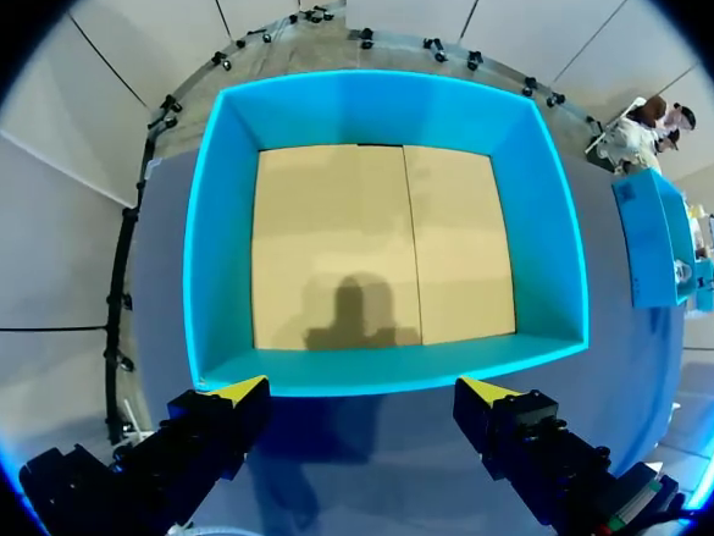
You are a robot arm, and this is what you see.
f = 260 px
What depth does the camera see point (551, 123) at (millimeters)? Its depth is about 1323 mm.
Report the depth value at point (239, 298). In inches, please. Close to 10.9 in.
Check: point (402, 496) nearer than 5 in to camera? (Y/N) N.
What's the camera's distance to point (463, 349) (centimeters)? 25.4 cm.
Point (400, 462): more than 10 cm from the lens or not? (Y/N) Y.
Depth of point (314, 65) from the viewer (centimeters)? It's 130.4 cm away.
